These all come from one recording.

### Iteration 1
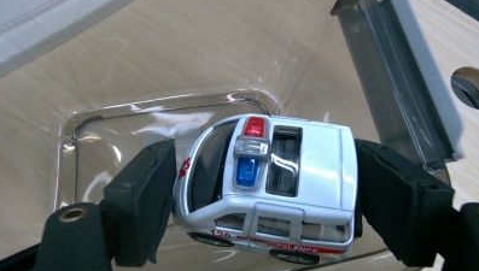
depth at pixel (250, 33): 27.2 cm.

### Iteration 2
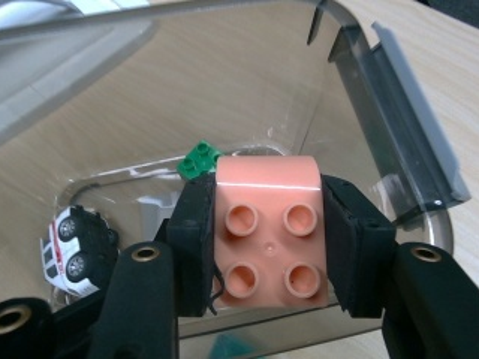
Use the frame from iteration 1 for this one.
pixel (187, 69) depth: 25.4 cm.
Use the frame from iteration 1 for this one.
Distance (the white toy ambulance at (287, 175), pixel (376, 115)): 6.4 cm.
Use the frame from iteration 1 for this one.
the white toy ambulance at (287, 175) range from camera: 8.3 cm.
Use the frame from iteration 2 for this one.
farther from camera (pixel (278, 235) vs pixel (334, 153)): Pixel (334, 153).
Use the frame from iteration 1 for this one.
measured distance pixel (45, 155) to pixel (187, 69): 14.4 cm.
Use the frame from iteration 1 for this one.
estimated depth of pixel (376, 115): 12.0 cm.
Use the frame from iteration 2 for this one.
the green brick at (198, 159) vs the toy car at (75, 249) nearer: The toy car.
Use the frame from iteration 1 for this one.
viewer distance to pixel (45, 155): 22.0 cm.
